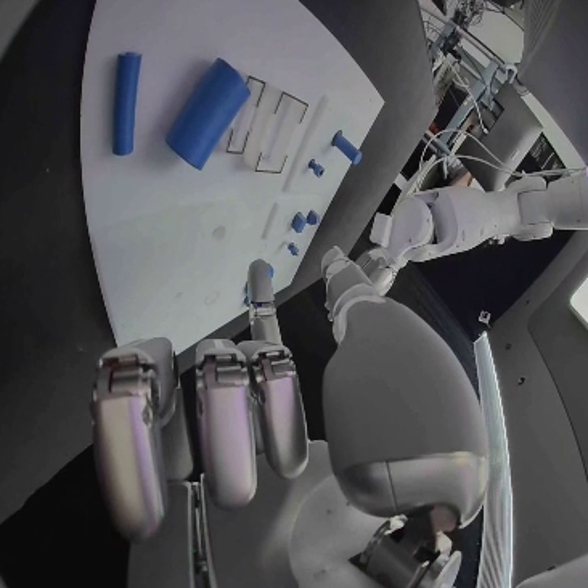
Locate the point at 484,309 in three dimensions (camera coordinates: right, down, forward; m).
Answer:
(2.602, 0.108, 2.250)

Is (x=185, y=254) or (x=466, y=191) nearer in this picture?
(x=185, y=254)

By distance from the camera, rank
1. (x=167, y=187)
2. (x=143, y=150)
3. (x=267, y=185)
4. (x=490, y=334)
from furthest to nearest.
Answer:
(x=490, y=334), (x=267, y=185), (x=167, y=187), (x=143, y=150)

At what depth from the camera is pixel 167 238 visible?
7.55 inches

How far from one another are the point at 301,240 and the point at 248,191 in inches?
8.67

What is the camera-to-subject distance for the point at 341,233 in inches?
25.79

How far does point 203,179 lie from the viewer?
18.5 centimetres

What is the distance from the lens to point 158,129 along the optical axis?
125mm

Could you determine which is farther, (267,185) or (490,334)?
(490,334)

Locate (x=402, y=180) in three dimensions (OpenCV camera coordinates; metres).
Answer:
(0.811, -0.712, 1.451)

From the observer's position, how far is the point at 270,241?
35.8 cm

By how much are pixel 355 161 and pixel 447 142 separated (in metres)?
1.32

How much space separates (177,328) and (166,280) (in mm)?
88

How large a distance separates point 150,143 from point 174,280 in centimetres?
13.3

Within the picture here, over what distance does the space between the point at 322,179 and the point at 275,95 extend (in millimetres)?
178

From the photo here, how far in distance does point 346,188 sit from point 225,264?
30.9 centimetres

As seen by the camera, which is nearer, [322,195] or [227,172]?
[227,172]

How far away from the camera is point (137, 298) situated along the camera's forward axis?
0.20m

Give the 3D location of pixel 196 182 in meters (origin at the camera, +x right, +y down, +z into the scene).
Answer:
(-0.090, -0.083, 0.182)

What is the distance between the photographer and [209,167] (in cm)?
18.2

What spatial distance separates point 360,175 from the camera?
0.46 m

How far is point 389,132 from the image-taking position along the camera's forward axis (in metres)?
0.41

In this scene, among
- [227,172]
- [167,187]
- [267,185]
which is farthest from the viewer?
[267,185]
